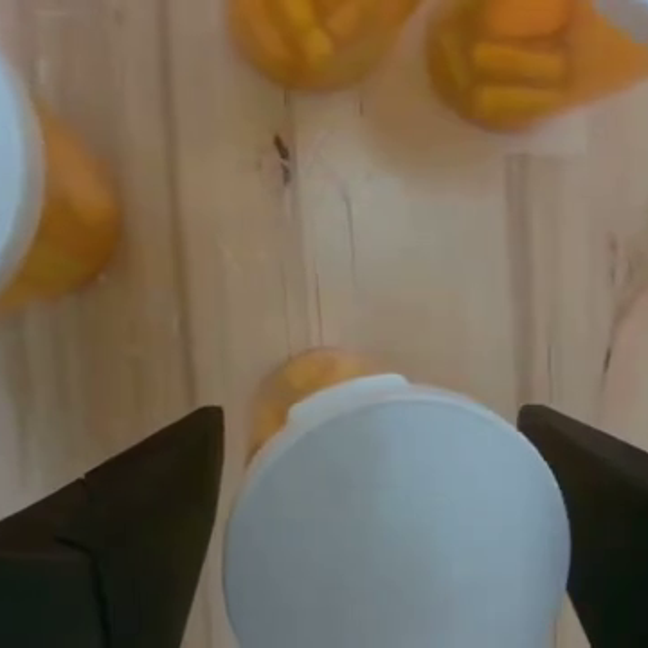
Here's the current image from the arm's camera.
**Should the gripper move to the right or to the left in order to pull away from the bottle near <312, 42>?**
right

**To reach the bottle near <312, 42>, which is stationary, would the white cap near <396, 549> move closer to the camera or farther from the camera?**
farther

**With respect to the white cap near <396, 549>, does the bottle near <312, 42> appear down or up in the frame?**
up

